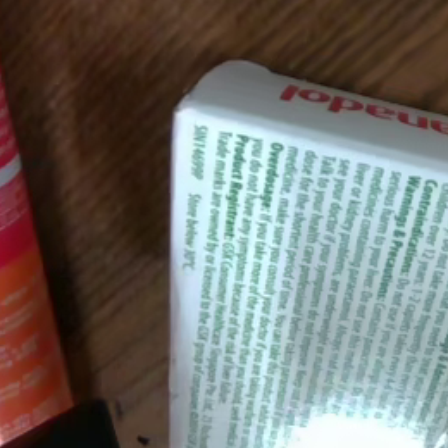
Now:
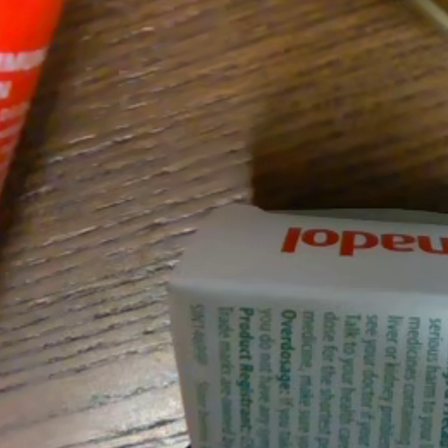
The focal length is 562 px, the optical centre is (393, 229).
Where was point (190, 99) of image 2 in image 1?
[123, 4]
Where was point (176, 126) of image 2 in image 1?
[125, 34]
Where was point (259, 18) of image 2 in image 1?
out of view
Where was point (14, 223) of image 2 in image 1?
[53, 168]
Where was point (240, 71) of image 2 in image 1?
out of view
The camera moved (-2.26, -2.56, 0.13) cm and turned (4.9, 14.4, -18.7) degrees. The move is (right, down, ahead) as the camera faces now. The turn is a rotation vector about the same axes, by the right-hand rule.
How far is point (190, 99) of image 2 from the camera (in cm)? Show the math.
Same point in image 1: (123, 4)
Lens distortion: small
With the camera's turn undone = (123, 4) rotated by (-4.9, -14.4, 18.7) degrees = (35, -77)
Disparity in y = -77 - 99 = -176 px
Pixels from centre = -77 - 229 = -306 px
Depth = (focal length * move down - pixels from centre * move ahead) / disparity = (562 * (-2.56) - (-306) * 0.13) / (-176) = (-1438.72 - (-39.78)) / (-176) = -1398.94 / (-176) = 7.9 cm
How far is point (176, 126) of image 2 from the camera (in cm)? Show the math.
Same point in image 1: (125, 34)
Lens distortion: small
With the camera's turn undone = (125, 34) rotated by (-4.9, -14.4, 18.7) degrees = (25, -47)
Disparity in y = -47 - 126 = -173 px
Pixels from centre = -47 - 229 = -276 px
Depth = (focal length * move down - pixels from centre * move ahead) / disparity = (562 * (-2.56) - (-276) * 0.13) / (-173) = (-1438.72 - (-35.88)) / (-173) = -1402.84 / (-173) = 8.1 cm
